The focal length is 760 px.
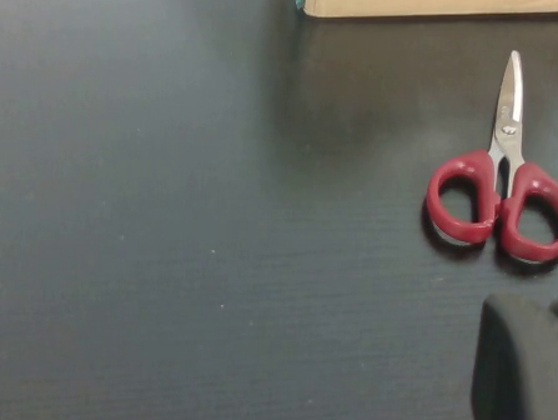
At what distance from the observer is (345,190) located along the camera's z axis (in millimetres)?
351

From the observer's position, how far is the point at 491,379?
0.096 meters

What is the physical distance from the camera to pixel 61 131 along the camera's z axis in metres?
0.360

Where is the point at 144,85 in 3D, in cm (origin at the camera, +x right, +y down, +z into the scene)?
(-7.1, -6.6, 39.7)

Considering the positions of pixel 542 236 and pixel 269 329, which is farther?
pixel 542 236

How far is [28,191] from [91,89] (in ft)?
0.276

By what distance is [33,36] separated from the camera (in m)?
0.421

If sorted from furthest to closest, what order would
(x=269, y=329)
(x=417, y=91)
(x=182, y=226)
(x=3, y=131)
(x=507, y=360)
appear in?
(x=417, y=91), (x=3, y=131), (x=182, y=226), (x=269, y=329), (x=507, y=360)

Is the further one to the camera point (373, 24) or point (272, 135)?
point (373, 24)

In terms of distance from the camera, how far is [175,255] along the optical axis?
30.8 centimetres

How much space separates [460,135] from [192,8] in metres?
0.186

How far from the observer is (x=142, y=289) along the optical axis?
29.3cm

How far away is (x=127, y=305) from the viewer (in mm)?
286

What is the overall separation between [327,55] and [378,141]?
3.32 inches

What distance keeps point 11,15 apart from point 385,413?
0.316 m

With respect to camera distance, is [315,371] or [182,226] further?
[182,226]

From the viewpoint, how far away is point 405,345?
0.944 feet

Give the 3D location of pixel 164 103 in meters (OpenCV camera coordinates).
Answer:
(-0.059, -0.055, 0.387)

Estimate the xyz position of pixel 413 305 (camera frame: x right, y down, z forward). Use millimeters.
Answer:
(53, 38, 302)

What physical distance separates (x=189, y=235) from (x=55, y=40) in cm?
17.2

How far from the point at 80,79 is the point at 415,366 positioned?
9.03 inches

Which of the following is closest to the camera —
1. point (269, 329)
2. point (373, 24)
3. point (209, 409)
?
point (209, 409)

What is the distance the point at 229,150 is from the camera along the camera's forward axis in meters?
0.363
